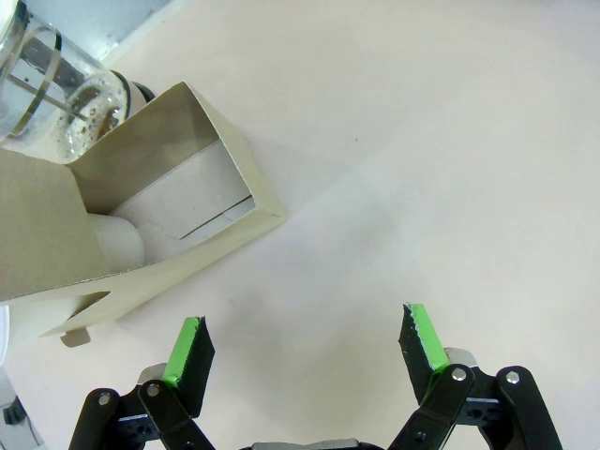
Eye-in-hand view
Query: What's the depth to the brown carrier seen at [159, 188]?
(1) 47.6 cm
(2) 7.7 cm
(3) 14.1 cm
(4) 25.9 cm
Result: 4
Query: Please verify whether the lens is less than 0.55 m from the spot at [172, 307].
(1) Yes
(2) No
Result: 1
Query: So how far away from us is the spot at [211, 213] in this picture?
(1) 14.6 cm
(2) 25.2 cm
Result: 2
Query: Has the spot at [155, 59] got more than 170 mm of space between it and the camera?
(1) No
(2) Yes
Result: 2
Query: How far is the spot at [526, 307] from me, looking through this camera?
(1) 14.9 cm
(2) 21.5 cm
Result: 2
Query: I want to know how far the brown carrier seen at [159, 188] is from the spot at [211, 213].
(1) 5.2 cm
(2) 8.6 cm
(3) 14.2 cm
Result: 1
